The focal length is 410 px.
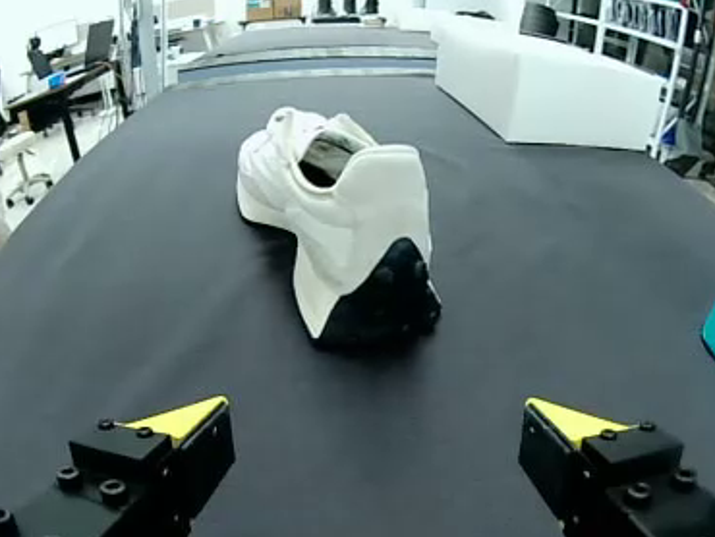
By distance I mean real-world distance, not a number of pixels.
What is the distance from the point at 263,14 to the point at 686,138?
13.956 feet

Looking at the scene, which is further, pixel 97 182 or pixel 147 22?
pixel 147 22

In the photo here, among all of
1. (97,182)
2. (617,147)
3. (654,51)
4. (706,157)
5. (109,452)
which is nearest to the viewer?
(109,452)

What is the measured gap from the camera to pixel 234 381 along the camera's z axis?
9.10 inches

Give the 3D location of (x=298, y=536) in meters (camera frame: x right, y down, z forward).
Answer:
(-0.029, 0.125, 0.159)

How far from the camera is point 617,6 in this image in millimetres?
2621

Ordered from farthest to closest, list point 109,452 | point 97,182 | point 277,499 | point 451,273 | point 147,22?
point 147,22
point 97,182
point 451,273
point 277,499
point 109,452

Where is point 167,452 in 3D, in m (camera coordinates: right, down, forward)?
(-0.044, 0.042, 0.078)

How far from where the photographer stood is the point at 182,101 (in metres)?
0.770

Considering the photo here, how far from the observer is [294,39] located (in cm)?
164.0

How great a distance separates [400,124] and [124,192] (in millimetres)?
408

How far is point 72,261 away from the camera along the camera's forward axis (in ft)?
1.061

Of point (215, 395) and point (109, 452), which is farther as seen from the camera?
point (215, 395)

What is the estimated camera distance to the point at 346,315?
0.241 m

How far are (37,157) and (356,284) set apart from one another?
404.6cm

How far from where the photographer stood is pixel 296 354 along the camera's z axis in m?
0.249

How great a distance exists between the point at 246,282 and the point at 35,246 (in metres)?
0.278

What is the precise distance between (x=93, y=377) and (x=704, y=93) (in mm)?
3780

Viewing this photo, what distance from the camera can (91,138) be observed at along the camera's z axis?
120.09 inches

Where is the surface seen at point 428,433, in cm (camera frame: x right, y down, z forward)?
(3.7, 9.0, 20.5)

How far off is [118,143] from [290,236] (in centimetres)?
45.0

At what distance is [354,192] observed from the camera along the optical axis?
0.206 meters

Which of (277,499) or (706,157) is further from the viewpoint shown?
(706,157)
